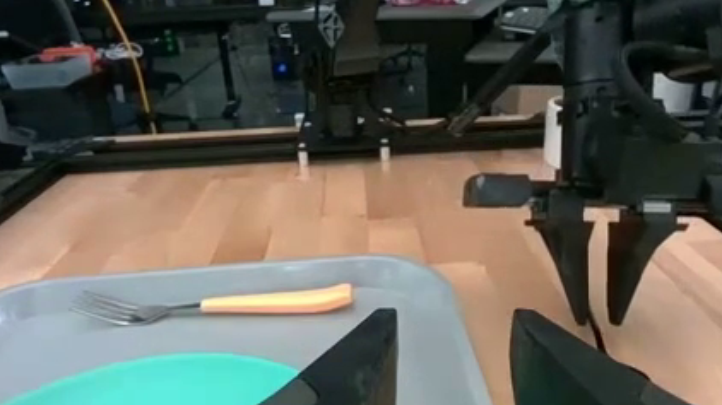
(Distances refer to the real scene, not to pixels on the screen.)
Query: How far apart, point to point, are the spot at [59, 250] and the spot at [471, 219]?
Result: Approximately 15.8 inches.
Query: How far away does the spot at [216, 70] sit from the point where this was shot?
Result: 139.6 inches from the camera.
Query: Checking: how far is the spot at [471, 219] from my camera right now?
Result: 22.2 inches or so.
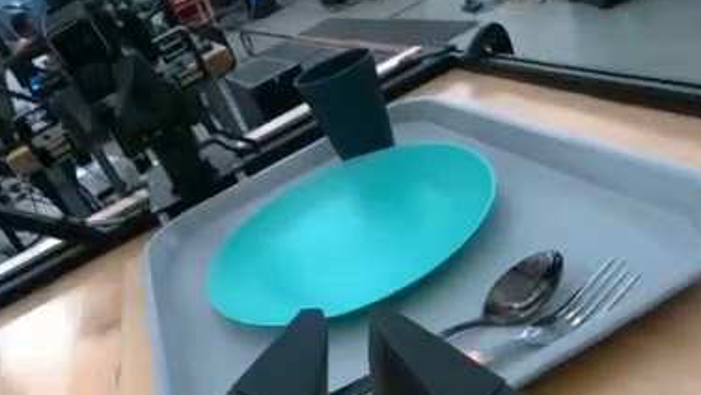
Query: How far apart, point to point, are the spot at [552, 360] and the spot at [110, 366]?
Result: Approximately 14.1 inches.
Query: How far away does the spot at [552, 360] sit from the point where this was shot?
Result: 11.7 inches from the camera.
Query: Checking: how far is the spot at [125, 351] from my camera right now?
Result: 19.6 inches or so.
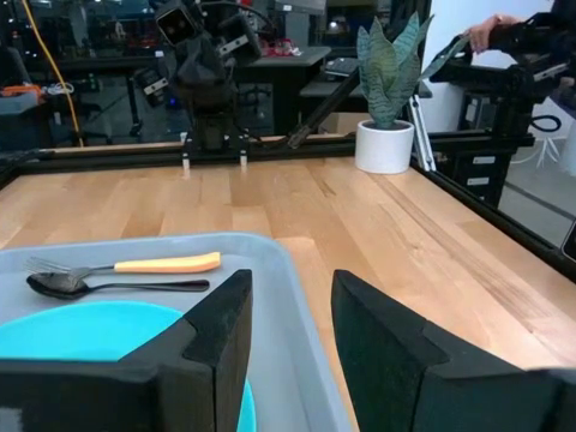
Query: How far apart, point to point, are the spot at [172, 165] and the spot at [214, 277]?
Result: Approximately 16.1 inches.
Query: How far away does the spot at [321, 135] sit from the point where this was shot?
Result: 33.0 inches from the camera.
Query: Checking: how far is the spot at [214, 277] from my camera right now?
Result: 15.8 inches or so.
